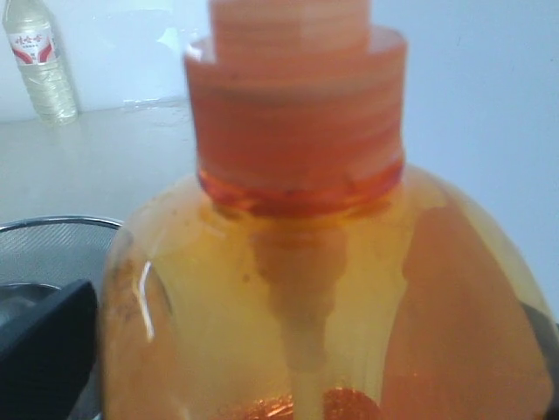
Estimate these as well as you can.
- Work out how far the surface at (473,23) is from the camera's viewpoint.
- Close to 31.2 cm.
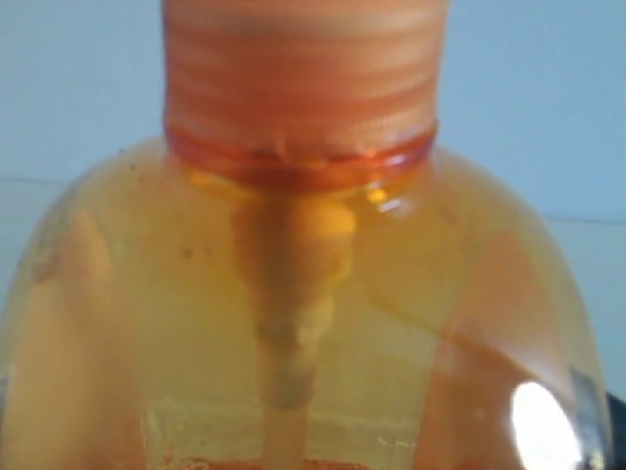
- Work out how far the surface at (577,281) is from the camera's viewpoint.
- Close to 41.2 cm.
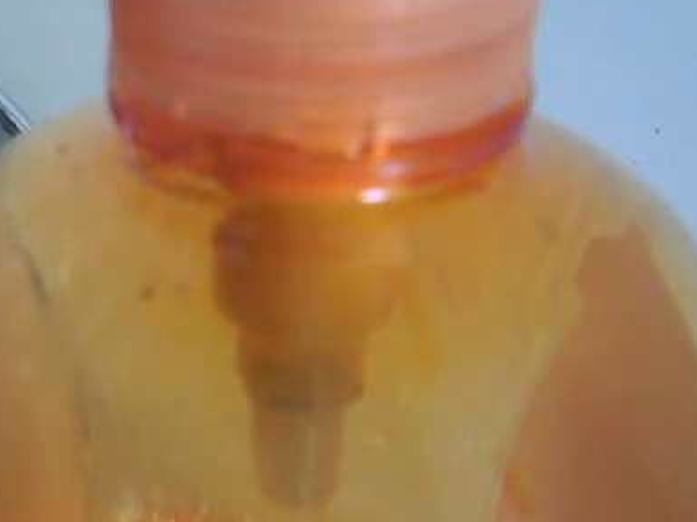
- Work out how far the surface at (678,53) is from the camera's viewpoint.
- Close to 34.9 cm.
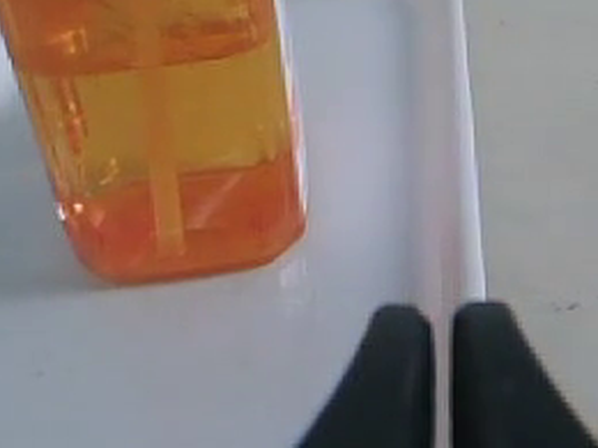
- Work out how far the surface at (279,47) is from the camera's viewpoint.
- Close to 33.2 cm.
